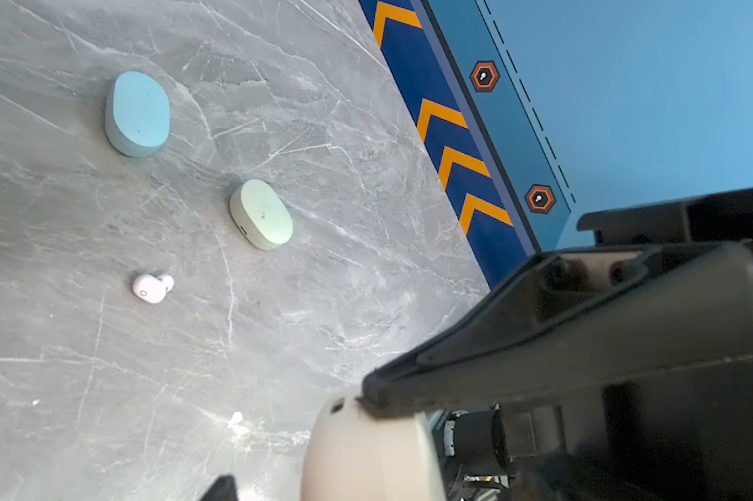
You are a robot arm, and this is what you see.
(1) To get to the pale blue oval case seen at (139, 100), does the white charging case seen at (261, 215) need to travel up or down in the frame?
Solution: up
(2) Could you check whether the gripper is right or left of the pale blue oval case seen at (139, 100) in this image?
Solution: right
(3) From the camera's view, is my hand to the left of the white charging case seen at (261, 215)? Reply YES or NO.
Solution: NO
